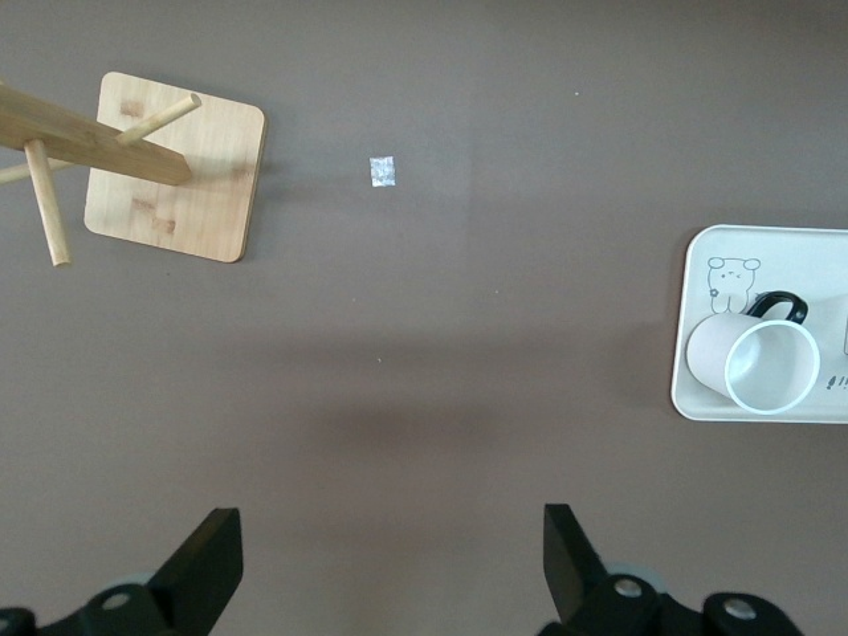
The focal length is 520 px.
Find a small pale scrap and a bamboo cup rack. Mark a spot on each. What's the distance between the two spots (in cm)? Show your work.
Small pale scrap: at (380, 164), depth ≈ 53.5 cm
Bamboo cup rack: at (175, 191), depth ≈ 52.3 cm
Offset in the image plane ≈ 21.2 cm
Depth offset = 53.5 - 52.3 = 1.2 cm
Distance = sqrt(offset in the image plane^2 + depth offset^2) = sqrt(21.2^2 + 1.2^2) = 21.2 cm
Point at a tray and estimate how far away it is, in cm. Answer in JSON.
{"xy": [793, 259], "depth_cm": 56.4}
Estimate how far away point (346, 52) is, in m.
0.516
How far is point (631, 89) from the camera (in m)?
0.532
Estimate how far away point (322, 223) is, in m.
0.542
